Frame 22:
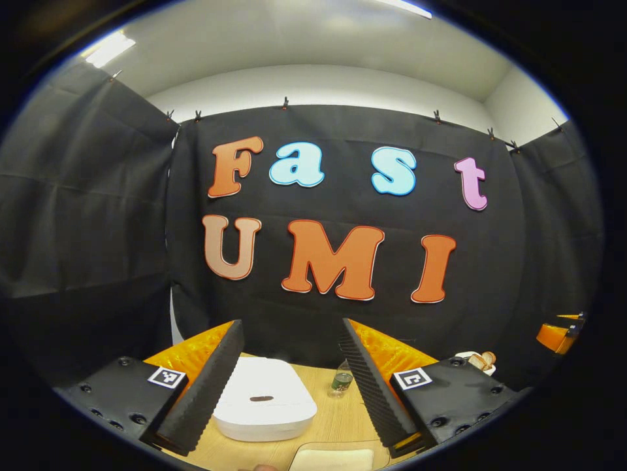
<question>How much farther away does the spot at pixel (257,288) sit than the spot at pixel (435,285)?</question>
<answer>Roughly 136 mm</answer>
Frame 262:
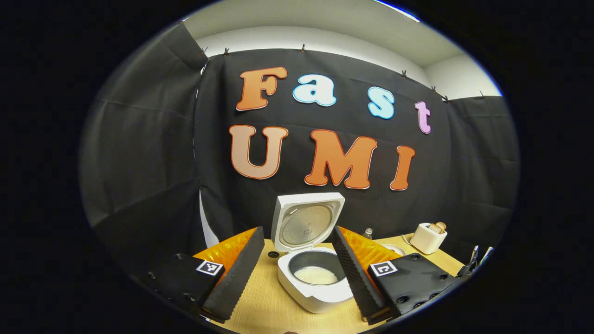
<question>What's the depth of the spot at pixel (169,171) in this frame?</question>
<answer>Roughly 505 mm</answer>
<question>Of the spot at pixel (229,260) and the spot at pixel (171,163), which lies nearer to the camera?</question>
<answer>The spot at pixel (229,260)</answer>
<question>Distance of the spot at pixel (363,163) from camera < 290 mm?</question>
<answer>No</answer>
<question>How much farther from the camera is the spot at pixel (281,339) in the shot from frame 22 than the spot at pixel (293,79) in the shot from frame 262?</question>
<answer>122 mm</answer>
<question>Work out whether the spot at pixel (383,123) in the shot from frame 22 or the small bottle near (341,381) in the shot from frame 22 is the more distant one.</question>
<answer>The spot at pixel (383,123) in the shot from frame 22</answer>
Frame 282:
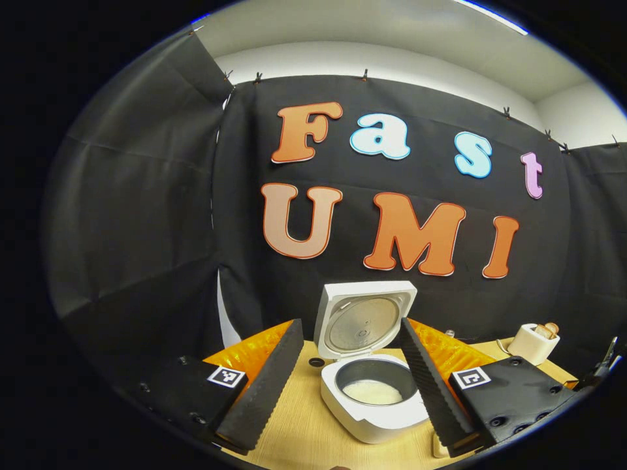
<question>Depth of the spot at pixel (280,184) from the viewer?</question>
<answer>Roughly 796 mm</answer>
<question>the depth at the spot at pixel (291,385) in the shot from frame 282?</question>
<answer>Roughly 492 mm</answer>
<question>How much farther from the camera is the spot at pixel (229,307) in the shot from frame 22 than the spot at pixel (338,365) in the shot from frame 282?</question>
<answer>434 mm</answer>
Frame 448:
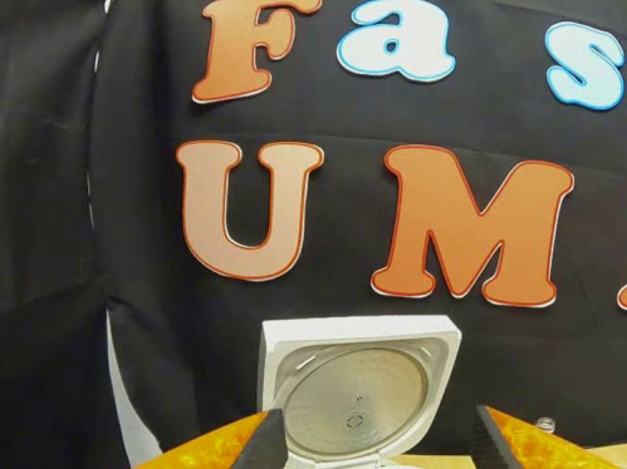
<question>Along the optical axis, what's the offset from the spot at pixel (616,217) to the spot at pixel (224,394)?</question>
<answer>Roughly 280 mm</answer>
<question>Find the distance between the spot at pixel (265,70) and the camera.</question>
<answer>Roughly 766 mm</answer>
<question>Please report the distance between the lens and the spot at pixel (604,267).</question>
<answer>Roughly 626 mm</answer>
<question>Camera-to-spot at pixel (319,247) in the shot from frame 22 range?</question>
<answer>Roughly 779 mm</answer>
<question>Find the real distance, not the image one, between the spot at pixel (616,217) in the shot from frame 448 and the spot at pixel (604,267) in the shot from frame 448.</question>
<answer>Roughly 116 mm</answer>
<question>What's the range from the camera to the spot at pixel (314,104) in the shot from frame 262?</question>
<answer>Roughly 695 mm</answer>
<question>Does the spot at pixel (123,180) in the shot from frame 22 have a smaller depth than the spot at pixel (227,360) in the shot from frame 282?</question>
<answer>No</answer>
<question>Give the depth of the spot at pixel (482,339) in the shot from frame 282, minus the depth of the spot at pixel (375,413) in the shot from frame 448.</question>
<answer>179 mm</answer>
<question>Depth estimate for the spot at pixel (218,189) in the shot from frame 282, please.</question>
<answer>Roughly 854 mm</answer>
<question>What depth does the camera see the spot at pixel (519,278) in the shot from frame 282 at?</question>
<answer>Roughly 561 mm</answer>
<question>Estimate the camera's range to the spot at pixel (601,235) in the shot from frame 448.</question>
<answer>Roughly 624 mm</answer>
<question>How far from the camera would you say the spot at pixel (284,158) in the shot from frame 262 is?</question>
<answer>Roughly 743 mm</answer>
